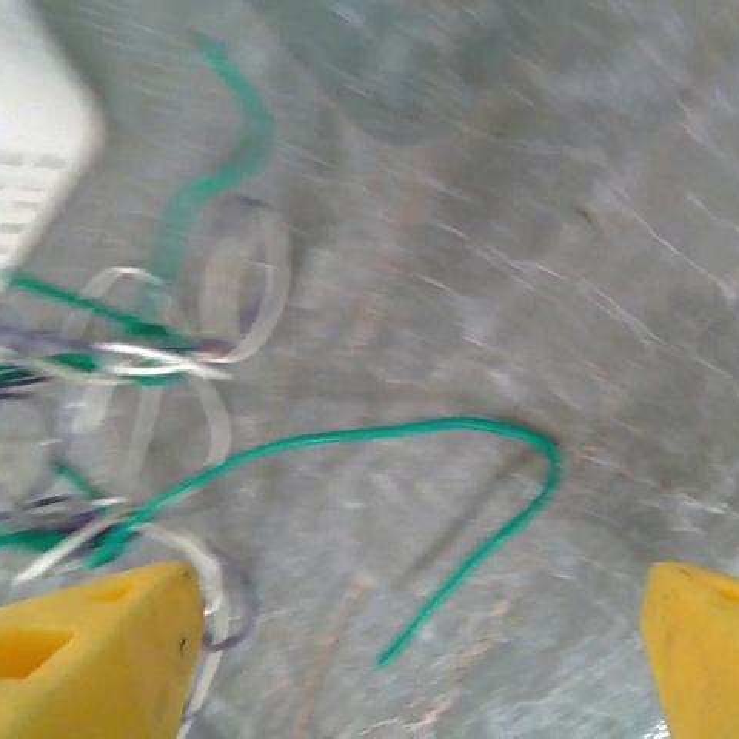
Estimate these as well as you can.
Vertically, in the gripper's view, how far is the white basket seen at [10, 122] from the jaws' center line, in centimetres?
That's 6.0 centimetres up, gripper frame.

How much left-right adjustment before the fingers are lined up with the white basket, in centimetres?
It's 12.2 centimetres to the left.

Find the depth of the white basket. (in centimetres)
Looks like 17.7 centimetres.

